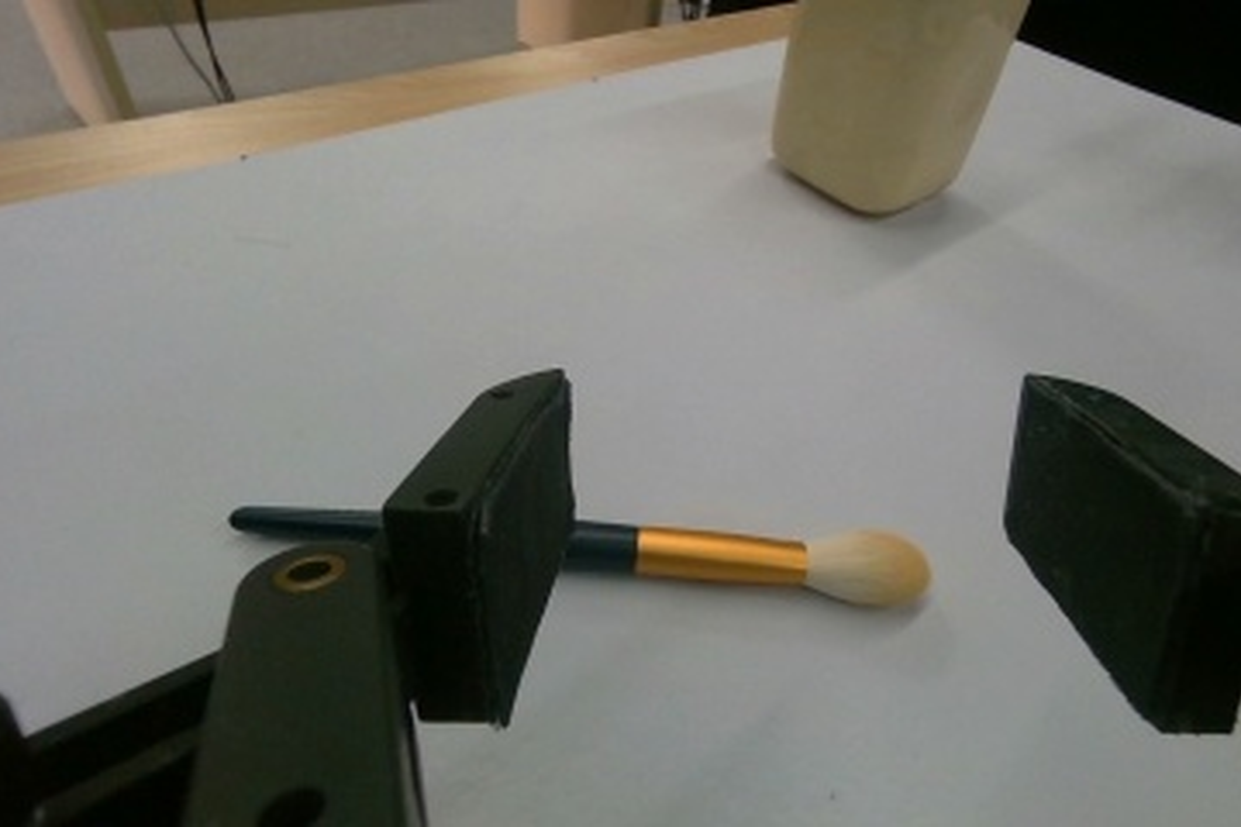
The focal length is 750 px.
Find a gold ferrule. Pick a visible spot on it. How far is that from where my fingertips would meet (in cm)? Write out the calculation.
Where the fingertips would meet: pixel (784, 456), depth ≈ 11.2 cm
Gold ferrule: pixel (694, 556), depth ≈ 19.9 cm
Forward = object depth − fingertip depth = 19.9 − 11.2 = 8.7 cm
Right of the fingertips ≈ -1.6 cm
Down from the fingertips ≈ 3.2 cm
Straight-line distance = √(forward² + right² + down²) = √(8.7² + (-1.6)² + 3.2²) = 9.4 cm
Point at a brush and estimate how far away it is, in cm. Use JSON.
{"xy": [860, 566], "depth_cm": 20.0}
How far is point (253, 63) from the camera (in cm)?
187.3
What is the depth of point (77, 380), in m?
0.221
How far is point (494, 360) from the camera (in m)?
0.254
